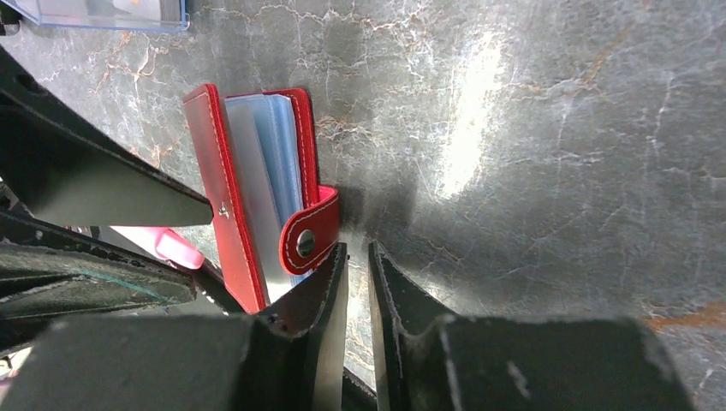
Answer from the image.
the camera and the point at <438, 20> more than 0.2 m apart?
no
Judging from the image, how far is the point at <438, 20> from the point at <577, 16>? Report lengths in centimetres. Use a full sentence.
A string stretched from the point at <438, 20> to the point at <577, 16> would measure 3.8 cm.
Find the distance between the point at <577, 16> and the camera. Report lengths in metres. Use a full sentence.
In camera coordinates, the point at <577, 16> has a depth of 0.089 m.
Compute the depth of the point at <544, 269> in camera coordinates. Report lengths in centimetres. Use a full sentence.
Seen from the camera, the point at <544, 269> lies at a depth of 11.1 cm.
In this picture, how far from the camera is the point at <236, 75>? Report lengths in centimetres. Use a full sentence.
The estimated depth of the point at <236, 75> from the camera is 18.0 cm.
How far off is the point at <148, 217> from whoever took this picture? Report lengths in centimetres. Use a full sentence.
The point at <148, 217> is at a depth of 16.6 cm.
